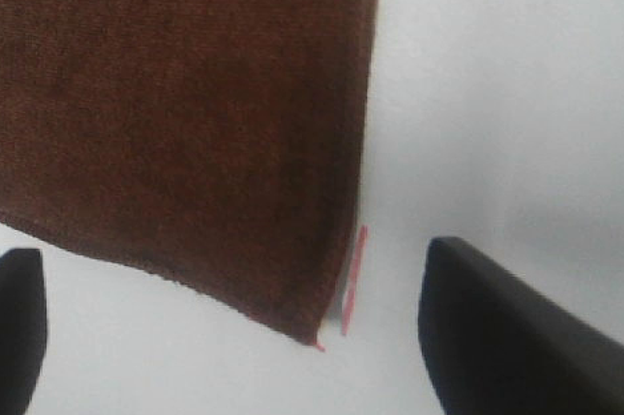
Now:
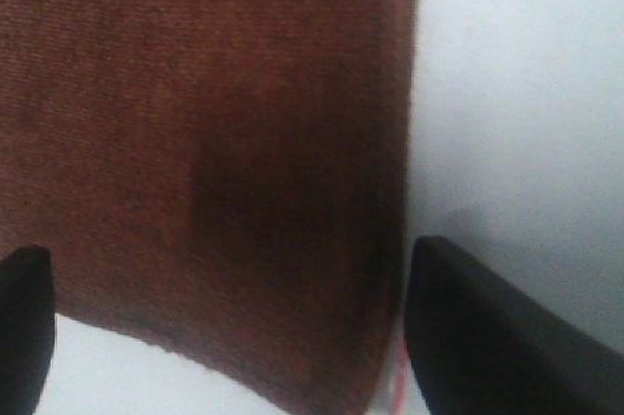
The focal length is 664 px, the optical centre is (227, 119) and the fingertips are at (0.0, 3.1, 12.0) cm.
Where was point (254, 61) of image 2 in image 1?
[252, 41]
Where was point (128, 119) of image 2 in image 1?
[146, 88]
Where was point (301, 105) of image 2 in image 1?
[286, 75]
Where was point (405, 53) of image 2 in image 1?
[367, 35]
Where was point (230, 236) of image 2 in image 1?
[223, 182]
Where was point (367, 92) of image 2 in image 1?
[338, 64]
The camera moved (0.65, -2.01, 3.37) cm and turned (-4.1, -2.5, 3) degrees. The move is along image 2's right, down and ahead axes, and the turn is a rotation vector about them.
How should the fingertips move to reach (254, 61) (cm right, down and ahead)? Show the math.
Same point in image 1: (252, 41)
Lens distortion: small
Corrected for the turn = (252, 41) rotated by (4.1, 2.5, -3) degrees = (276, -10)
Disparity in y = -10 - 61 = -71 px
Pixels from centre = -10 - 119 = -129 px
Depth = (focal length * move down - pixels from centre * move ahead) / disparity = (664 * (-2.01) - (-129) * 3.37) / (-71) = (-1334.64 - (-434.73)) / (-71) = -899.91 / (-71) = 12.7 cm
Right of the camera = (x - centre x) * depth / focal length = (254 - 227) * 12.7 / 664 = 0.5 cm
Down from the camera = (y - centre y) * depth / focal length = (61 - 119) * 12.7 / 664 = -1.1 cm
Offset = (right, down, depth) - fingertips = (0.5, -1.1, 12.7) - (0.0, 3.1, 12.0) = (0.5, -4.2, 0.7) cm
Between the fingers? no
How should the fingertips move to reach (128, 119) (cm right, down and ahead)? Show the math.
Same point in image 1: (146, 88)
Lens distortion: small
Corrected for the turn = (146, 88) rotated by (4.1, 2.5, -3) degrees = (172, 44)
Disparity in y = 44 - 119 = -75 px
Pixels from centre = 44 - 119 = -75 px
Depth = (focal length * move down - pixels from centre * move ahead) / disparity = (664 * (-2.01) - (-75) * 3.37) / (-75) = (-1334.64 - (-252.75)) / (-75) = -1081.89 / (-75) = 14.4 cm
Right of the camera = (x - centre x) * depth / focal length = (128 - 227) * 14.4 / 664 = -2.1 cm
Down from the camera = (y - centre y) * depth / focal length = (119 - 119) * 14.4 / 664 = 0.0 cm
Offset = (right, down, depth) - fingertips = (-2.1, 0.0, 14.4) - (0.0, 3.1, 12.0) = (-2.1, -3.1, 2.4) cm
Between the fingers? no
